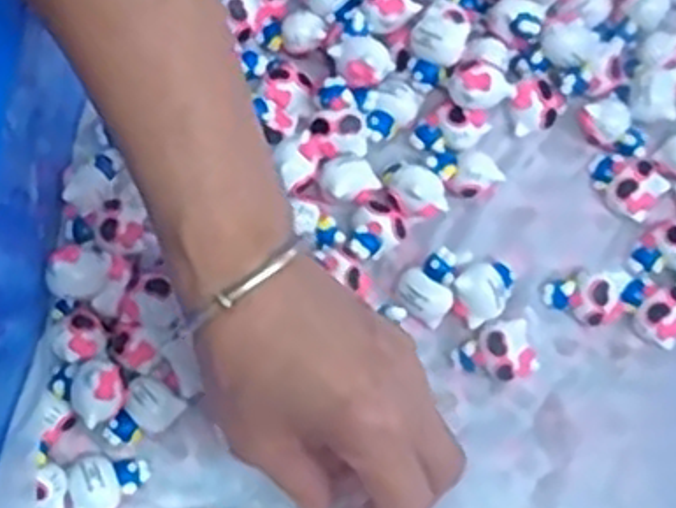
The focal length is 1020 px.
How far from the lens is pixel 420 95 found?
48.7 centimetres

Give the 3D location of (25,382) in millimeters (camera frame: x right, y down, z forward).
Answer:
(-130, 53, 416)

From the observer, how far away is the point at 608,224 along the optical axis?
488 mm

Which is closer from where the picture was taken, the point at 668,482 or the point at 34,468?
the point at 34,468

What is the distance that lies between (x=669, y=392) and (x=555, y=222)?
0.09 m

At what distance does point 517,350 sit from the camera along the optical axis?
1.466 ft

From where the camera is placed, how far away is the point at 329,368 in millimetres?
345

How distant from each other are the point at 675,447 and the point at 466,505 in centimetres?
9.5

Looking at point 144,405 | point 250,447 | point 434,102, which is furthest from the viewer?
point 434,102

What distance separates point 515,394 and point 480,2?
0.19 meters

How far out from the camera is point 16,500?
1.324 feet

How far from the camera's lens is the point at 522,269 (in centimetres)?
47.5

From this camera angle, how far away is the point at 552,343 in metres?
0.47

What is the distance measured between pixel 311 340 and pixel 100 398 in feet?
0.36

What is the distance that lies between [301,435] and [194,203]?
92 mm

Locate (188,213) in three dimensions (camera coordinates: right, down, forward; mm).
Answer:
(-49, -13, 337)

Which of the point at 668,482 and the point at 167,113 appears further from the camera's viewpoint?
the point at 668,482

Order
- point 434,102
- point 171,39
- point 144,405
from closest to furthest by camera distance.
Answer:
1. point 171,39
2. point 144,405
3. point 434,102

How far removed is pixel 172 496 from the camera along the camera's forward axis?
426 millimetres

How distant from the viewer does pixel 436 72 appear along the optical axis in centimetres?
48.1

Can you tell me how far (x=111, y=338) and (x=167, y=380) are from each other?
0.03 metres

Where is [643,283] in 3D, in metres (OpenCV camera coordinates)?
(0.135, 0.014, 0.467)

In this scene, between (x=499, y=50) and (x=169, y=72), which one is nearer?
(x=169, y=72)
